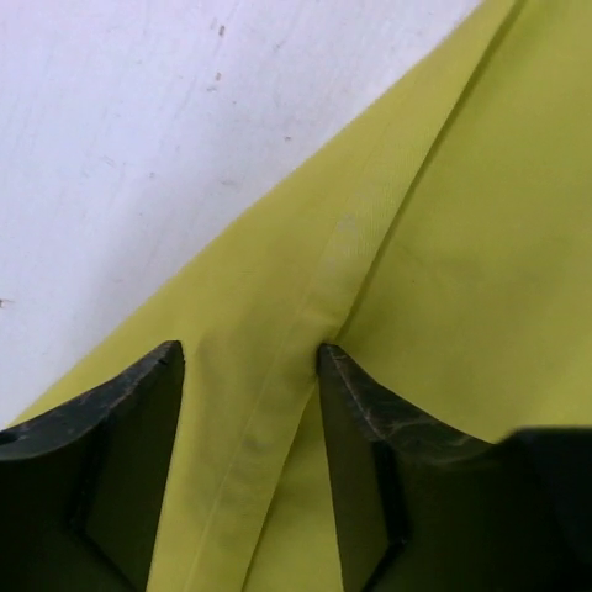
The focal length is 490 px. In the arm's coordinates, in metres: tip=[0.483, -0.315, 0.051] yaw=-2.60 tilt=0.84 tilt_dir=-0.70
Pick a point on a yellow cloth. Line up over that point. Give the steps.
Yellow cloth: pixel (475, 239)
Where the gripper would land: (252, 353)
Offset right in the picture ≈ 0.063 m
Offset up in the picture ≈ 0.035 m
Picture right, in the arm's axes = (cos(yaw), sin(yaw)) = (cos(-2.60), sin(-2.60)) = (-0.857, -0.516)
Picture up, in the arm's axes = (-sin(yaw), cos(yaw)) = (0.516, -0.857)
Move = offset right × picture right + offset up × picture up = 0.063 × (-0.857, -0.516) + 0.035 × (0.516, -0.857) = (-0.036, -0.063) m
Target = tip + move = (0.483, -0.315) + (-0.036, -0.063) = (0.447, -0.378) m
Distance to move = √((-0.036)² + (-0.063)²) = 0.073 m
Lined up before the move (within 0.02 m)? 0.073 ≥ 0.02, so no
